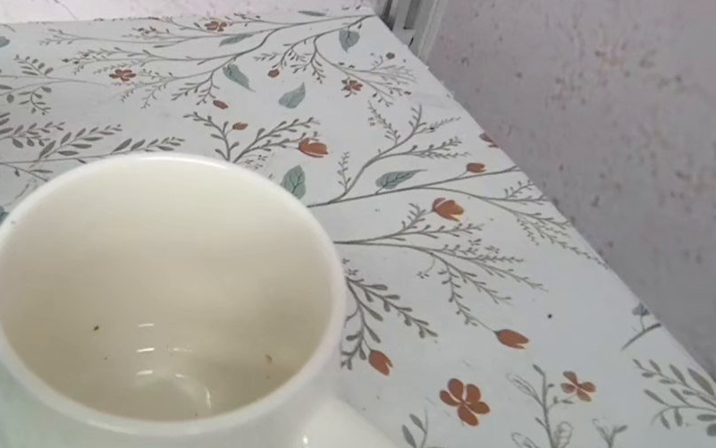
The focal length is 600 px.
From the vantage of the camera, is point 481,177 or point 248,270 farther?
point 481,177

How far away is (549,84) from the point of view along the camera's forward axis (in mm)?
432

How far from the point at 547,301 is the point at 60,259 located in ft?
0.688

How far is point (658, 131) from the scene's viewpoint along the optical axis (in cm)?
36.9

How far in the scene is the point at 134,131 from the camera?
1.023 ft

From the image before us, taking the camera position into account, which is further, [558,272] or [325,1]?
[325,1]

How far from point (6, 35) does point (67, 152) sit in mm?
138

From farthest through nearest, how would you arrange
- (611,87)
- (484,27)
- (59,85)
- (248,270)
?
(484,27) → (611,87) → (59,85) → (248,270)

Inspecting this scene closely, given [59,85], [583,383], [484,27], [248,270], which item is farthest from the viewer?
[484,27]

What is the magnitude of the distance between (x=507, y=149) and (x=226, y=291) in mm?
324

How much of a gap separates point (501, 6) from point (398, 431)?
0.331m

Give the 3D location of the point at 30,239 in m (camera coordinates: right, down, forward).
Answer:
(-0.079, 0.003, 0.131)

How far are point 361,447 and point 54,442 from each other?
0.199 feet

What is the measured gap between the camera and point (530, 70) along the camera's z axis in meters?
0.444

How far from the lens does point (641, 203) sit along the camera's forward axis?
378 mm

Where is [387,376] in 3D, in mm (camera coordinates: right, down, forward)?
(8, 54, 235)

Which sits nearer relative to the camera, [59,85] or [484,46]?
[59,85]

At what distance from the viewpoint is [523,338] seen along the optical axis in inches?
10.49

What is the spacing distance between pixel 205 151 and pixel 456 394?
0.167 metres

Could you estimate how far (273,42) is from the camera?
1.377ft

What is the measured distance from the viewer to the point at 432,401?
232 mm

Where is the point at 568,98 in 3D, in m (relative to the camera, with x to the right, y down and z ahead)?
(0.120, -0.071, 0.418)

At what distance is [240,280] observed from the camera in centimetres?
17.4
